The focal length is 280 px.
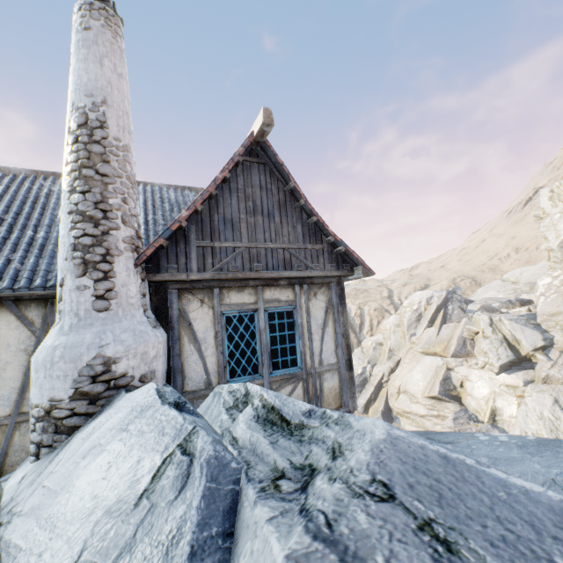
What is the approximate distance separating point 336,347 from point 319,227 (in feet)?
8.77

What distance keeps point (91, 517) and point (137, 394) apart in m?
1.37

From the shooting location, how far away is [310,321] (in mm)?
6078

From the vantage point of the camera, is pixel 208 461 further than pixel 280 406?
No

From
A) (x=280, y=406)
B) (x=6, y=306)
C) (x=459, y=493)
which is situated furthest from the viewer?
(x=6, y=306)

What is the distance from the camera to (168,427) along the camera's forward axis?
7.71 ft

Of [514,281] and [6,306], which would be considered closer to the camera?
[6,306]

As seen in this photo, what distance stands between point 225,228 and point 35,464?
424 centimetres

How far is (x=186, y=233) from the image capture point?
16.4 ft

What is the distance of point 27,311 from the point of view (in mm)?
4586

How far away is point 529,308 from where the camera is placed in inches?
977

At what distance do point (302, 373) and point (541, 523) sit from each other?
4.47m

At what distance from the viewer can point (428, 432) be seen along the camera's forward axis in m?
4.97

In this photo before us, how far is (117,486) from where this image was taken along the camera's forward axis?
2.07 metres

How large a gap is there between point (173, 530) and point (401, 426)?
2664cm

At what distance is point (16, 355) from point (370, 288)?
58.9m

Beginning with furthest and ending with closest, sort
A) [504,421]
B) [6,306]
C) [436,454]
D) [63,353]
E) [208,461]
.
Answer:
1. [504,421]
2. [6,306]
3. [63,353]
4. [208,461]
5. [436,454]

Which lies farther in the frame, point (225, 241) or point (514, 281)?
point (514, 281)

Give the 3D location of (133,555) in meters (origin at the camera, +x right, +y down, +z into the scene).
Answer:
(-0.87, 1.61, 1.65)

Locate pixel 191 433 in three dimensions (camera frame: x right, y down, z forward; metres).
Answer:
(-0.70, 1.17, 2.18)

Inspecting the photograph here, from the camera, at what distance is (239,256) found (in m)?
5.41

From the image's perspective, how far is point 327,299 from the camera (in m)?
6.32

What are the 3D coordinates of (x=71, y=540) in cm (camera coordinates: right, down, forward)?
(-142, 175, 191)
